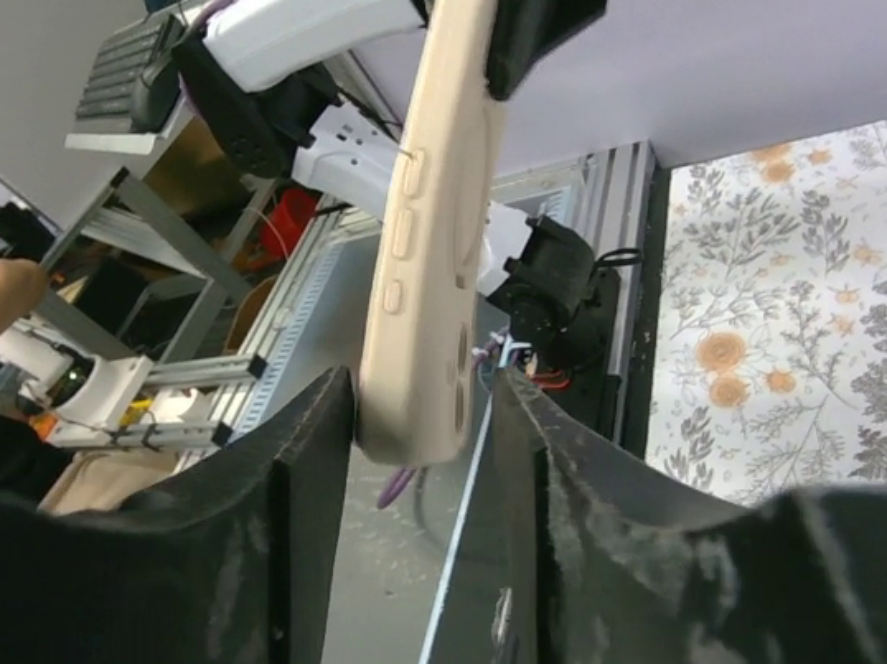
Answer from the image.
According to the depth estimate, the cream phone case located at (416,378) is 14 centimetres from the camera.
